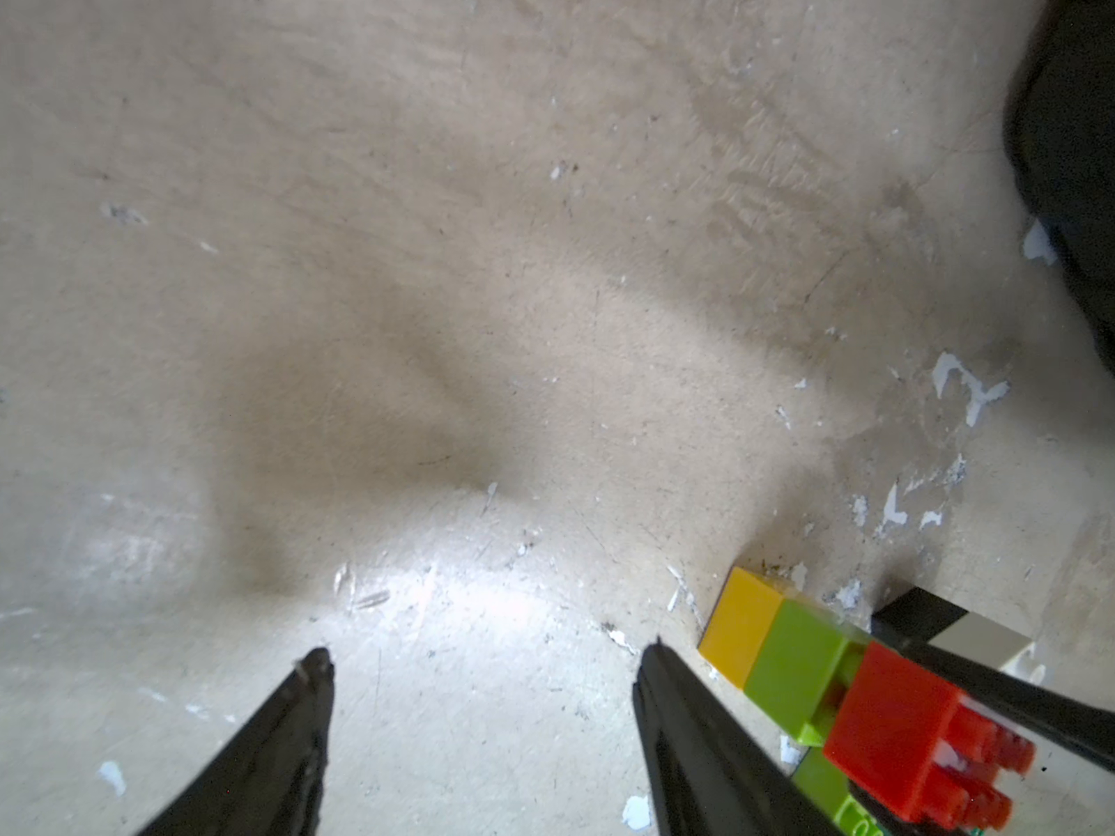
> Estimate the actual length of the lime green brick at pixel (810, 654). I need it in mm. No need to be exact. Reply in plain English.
It's about 34 mm long.
